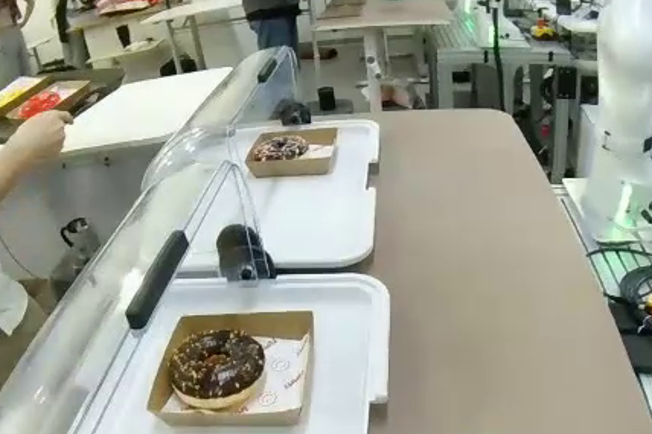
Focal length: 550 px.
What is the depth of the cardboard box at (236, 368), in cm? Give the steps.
True size ≈ 14.7 cm
Opposite edges: (159, 368), (311, 368)
Size in the image = 311 - 159 = 152 px
Depth = focal length * true size / size in the image = 550 * 14.7 / 152 = 53.2 cm
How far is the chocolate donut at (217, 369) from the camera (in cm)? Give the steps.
True size ≈ 8.8 cm
Opposite edges: (169, 370), (262, 370)
Size in the image = 262 - 169 = 93 px
Depth = focal length * true size / size in the image = 550 * 8.8 / 93 = 52.0 cm
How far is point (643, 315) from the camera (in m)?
0.666
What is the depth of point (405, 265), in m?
0.647
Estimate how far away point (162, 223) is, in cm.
45.7
